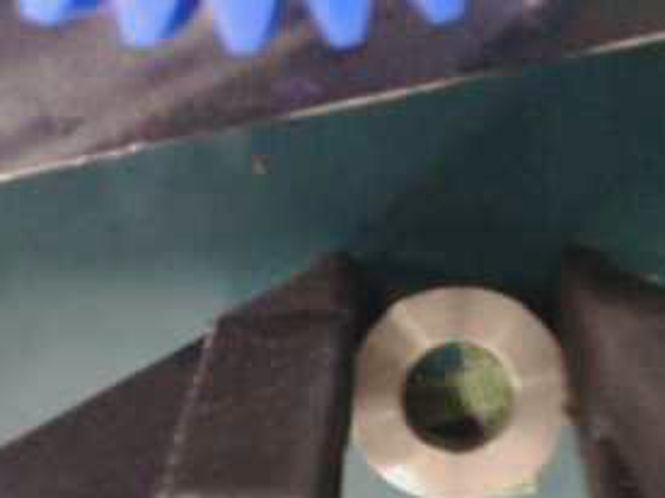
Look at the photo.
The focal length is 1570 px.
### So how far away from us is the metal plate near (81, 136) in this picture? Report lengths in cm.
Roughly 14.2 cm.

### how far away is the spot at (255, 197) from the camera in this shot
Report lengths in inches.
I'd say 6.6 in.

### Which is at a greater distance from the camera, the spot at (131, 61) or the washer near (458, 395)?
The farther one is the washer near (458, 395).

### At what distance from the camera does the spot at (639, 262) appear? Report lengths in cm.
I'd say 16.8 cm.

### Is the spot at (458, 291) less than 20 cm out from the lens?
Yes.

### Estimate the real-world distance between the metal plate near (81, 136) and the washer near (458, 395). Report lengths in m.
About 0.060 m, straight-line.

